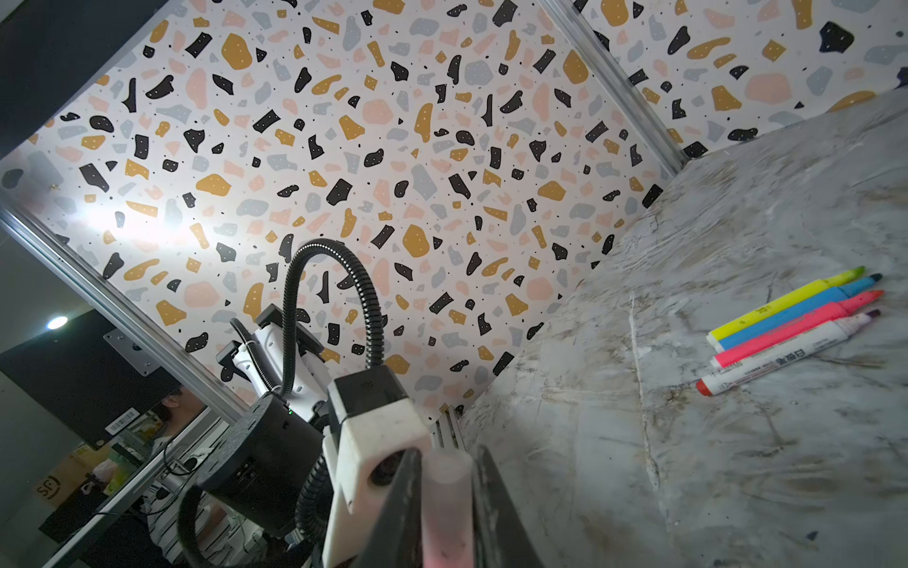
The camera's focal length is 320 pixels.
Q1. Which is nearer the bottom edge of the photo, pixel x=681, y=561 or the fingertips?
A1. pixel x=681, y=561

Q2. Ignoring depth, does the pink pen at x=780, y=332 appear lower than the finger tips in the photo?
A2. no

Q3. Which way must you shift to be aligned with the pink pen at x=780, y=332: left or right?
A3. right

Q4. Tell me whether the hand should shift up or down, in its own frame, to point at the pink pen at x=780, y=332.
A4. down

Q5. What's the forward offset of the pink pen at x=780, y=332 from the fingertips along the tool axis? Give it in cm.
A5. about 16.5cm

